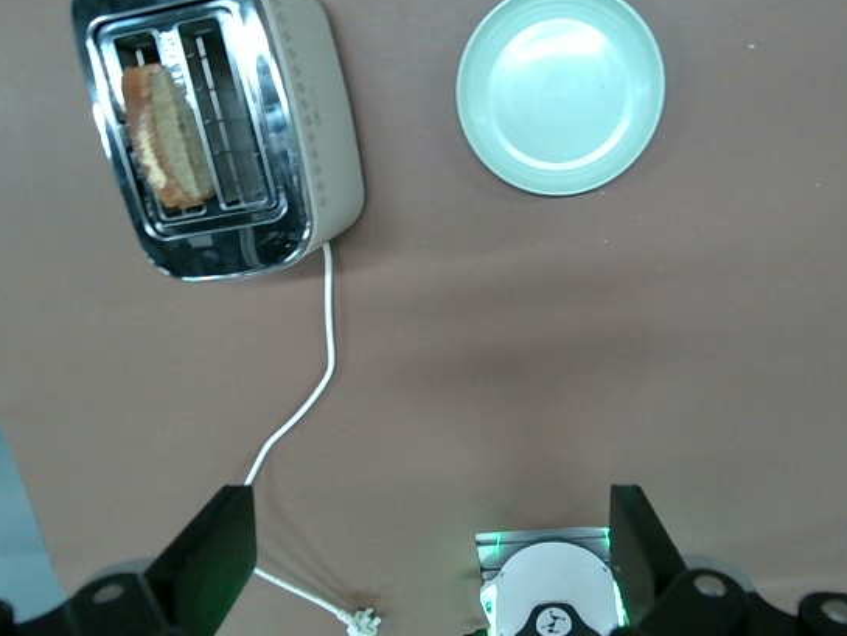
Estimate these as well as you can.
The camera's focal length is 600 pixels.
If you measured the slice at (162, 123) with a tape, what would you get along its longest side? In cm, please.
10.4 centimetres end to end.
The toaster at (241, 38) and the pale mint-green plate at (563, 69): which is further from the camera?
the pale mint-green plate
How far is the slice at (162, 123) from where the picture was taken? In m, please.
Depth: 0.427 metres.
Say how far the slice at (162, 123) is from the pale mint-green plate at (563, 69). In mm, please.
My estimate is 361 millimetres.
